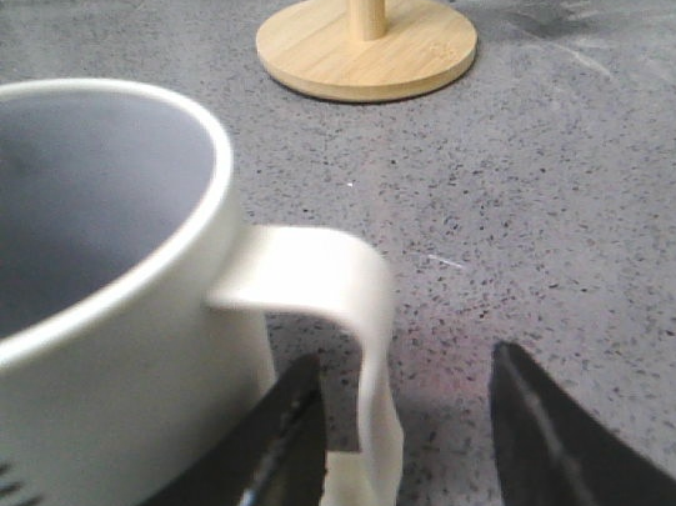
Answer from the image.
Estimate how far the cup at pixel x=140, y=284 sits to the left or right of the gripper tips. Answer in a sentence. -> Lining my fingers up with the cup at pixel x=140, y=284 takes a sideways move of 1.4 in left.
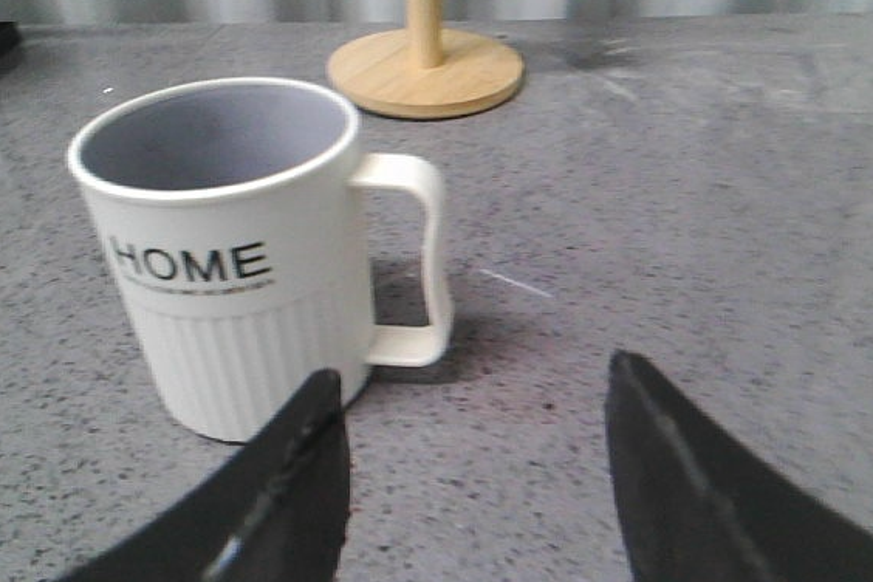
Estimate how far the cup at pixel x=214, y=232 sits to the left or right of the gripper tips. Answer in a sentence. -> Lining my fingers up with the cup at pixel x=214, y=232 takes a sideways move of 2.6 in left.
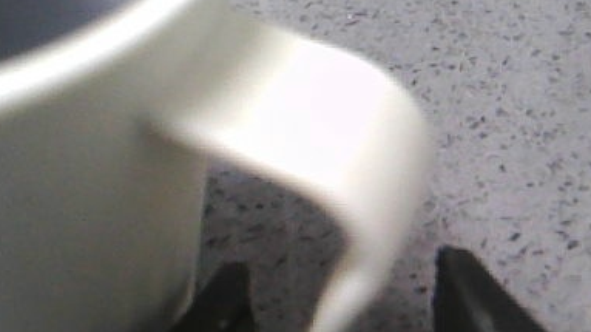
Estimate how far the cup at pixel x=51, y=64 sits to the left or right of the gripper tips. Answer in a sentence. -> Lining my fingers up with the cup at pixel x=51, y=64 takes a sideways move of 0.9 in left.
